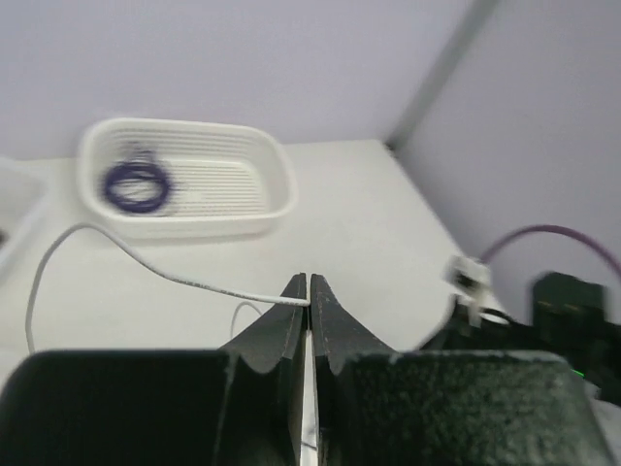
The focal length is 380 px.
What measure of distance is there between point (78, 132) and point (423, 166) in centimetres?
81.8

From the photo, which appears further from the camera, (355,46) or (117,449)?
(355,46)

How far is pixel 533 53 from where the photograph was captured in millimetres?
763

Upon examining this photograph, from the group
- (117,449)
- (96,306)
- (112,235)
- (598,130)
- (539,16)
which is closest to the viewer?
(117,449)

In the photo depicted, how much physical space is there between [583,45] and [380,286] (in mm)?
581

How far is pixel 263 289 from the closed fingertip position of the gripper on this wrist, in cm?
53.6

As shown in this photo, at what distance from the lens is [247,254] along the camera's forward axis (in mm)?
706

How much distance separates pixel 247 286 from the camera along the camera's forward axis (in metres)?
0.666

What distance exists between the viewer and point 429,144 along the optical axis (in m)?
1.022

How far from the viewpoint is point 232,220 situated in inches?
25.12

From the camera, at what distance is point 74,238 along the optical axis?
2.009 ft

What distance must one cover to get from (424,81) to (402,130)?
0.495 ft

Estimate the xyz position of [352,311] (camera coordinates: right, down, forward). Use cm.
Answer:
(7.4, 13.4, 71.0)

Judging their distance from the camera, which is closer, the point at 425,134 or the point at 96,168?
the point at 96,168

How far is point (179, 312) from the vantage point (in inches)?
23.64

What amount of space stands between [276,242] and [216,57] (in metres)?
0.350

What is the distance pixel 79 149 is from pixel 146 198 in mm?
160

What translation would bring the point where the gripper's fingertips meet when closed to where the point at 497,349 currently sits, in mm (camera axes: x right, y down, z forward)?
(209, 107, 275)

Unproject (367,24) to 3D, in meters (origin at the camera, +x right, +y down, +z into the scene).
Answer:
(0.108, -0.424, 0.749)

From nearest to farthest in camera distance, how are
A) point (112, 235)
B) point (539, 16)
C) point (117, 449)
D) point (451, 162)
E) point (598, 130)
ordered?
point (117, 449), point (112, 235), point (598, 130), point (539, 16), point (451, 162)

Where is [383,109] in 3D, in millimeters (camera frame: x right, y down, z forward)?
(183, -335, 981)

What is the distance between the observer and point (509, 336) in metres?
0.428

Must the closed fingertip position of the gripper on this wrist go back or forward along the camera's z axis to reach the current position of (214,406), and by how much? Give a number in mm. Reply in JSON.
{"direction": "back", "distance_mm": 115}

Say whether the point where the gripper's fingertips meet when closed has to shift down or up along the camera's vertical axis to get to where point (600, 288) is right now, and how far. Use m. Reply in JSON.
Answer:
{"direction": "down", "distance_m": 0.032}

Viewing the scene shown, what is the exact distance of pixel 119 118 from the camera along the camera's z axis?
682 mm

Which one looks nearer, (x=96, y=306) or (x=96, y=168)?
(x=96, y=306)

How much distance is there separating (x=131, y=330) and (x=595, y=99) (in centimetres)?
88.6
